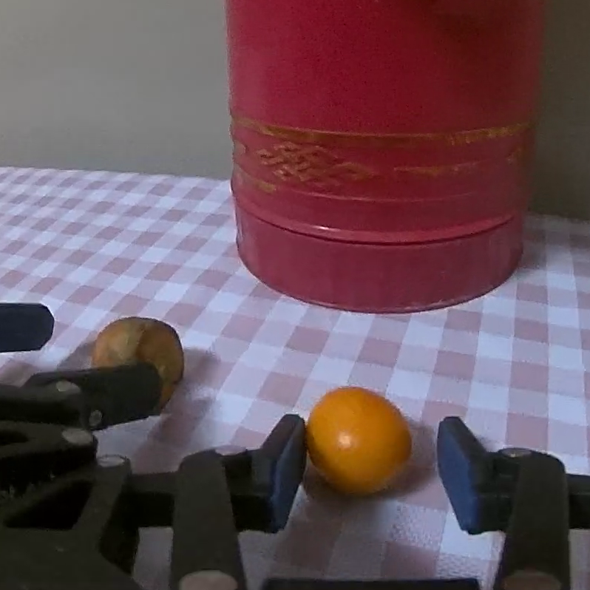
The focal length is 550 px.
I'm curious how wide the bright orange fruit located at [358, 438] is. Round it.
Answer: 0.03 m
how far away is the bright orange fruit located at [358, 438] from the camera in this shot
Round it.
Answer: 0.13 m
